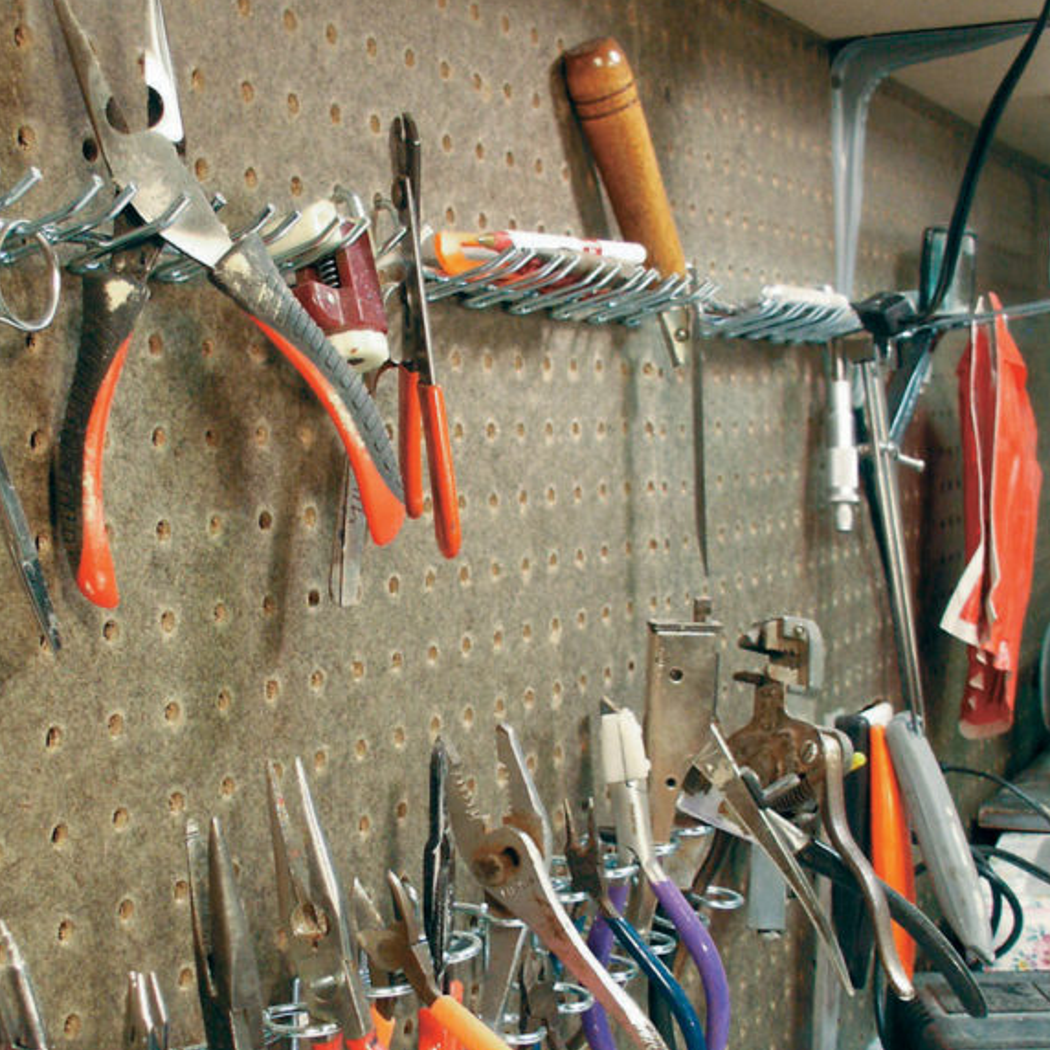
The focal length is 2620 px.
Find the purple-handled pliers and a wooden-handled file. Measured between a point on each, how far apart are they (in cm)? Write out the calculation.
Purple-handled pliers: pixel (654, 874), depth ≈ 88.7 cm
Wooden-handled file: pixel (623, 149), depth ≈ 92.3 cm
Offset in the image plane ≈ 25.3 cm
Depth offset = 92.3 - 88.7 = 3.6 cm
Straight-line distance = √(offset in the image plane² + depth offset²) = √(25.3² + 3.6²) = 25.6 cm
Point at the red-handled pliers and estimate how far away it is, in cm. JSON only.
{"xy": [357, 1032], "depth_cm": 71.1}
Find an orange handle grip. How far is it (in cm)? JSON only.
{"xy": [891, 836], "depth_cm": 109.6}
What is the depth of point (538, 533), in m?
0.916
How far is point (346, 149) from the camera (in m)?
0.799
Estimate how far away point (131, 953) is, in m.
0.727
